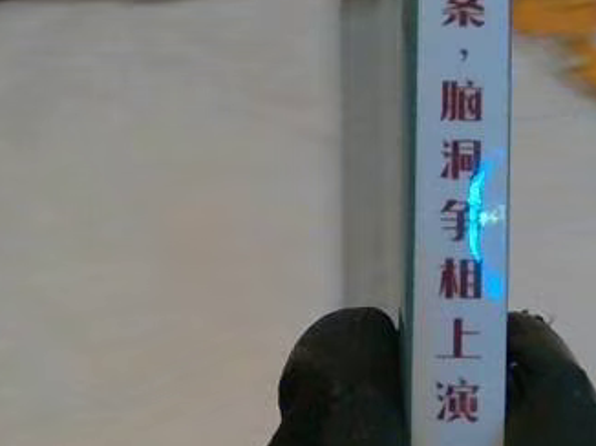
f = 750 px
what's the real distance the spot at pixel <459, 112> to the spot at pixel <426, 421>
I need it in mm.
around 30 mm
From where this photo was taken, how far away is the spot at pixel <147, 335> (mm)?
around 455 mm
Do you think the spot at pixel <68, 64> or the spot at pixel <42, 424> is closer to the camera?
the spot at pixel <42, 424>
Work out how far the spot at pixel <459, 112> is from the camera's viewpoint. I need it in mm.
around 74 mm
